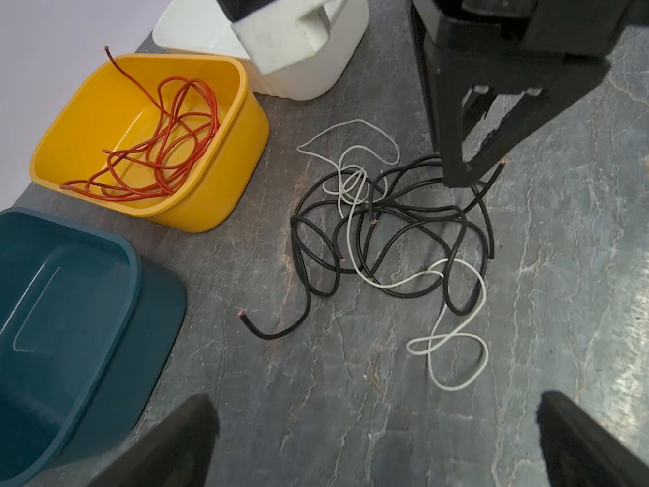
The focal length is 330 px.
[request] Estimate how much forward motion is left before the fingertips come level with the teal bin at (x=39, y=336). I need it in centimetres. Just the number.
[reply] 19.2
[request] Could you tell me how far to the left or right the teal bin is from the fingers in centimetres? Just the number. Positive means right.
[reply] -33.0
